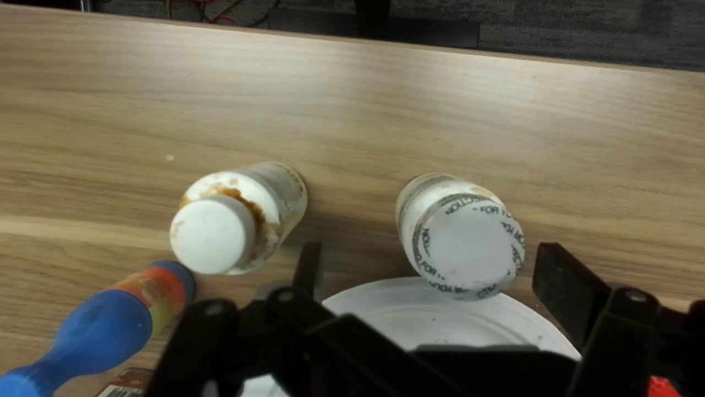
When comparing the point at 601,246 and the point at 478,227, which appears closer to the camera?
the point at 478,227

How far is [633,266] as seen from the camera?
23.1 cm

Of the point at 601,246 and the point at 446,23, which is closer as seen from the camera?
the point at 601,246

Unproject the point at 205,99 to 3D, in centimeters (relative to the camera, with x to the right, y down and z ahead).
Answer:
(-8.4, -5.7, 22.7)

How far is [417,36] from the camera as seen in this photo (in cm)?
116.9

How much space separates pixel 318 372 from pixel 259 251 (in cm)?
7.3

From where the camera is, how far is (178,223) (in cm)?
13.8

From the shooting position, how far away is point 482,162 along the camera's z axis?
0.741 feet

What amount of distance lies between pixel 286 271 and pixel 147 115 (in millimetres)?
118

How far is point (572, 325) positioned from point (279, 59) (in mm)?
186

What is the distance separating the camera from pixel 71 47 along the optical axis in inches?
8.86

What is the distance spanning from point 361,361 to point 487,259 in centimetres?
8.2

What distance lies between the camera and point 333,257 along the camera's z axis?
23.7cm

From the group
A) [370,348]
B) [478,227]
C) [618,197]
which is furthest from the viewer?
[618,197]

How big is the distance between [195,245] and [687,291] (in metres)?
0.265

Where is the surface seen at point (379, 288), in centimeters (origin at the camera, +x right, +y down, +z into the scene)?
(1.4, 4.8, 22.0)

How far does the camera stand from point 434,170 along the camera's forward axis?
22.7 centimetres

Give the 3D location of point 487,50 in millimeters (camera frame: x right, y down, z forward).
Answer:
(401, -454, 1219)

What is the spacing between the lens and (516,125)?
0.729ft

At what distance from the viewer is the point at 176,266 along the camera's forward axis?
0.235 m

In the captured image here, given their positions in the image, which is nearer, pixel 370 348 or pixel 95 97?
pixel 370 348

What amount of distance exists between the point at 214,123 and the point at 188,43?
0.148 feet

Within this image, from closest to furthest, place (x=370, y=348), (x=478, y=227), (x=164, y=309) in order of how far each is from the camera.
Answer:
1. (x=370, y=348)
2. (x=478, y=227)
3. (x=164, y=309)
